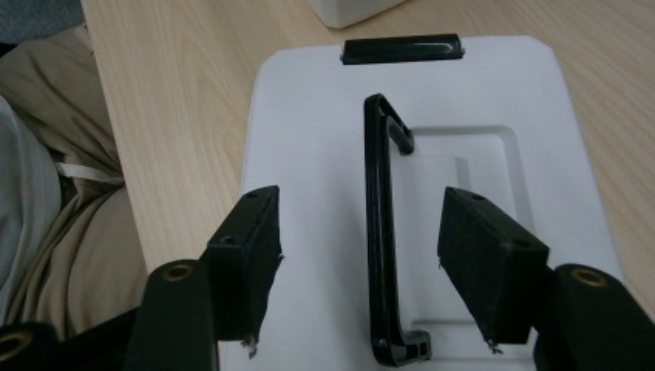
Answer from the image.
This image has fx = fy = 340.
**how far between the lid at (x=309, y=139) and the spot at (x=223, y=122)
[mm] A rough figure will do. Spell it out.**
Seventy millimetres.

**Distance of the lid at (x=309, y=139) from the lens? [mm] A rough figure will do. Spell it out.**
One hundred ninety-four millimetres.

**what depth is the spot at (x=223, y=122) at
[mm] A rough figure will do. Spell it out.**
Two hundred twenty-six millimetres.

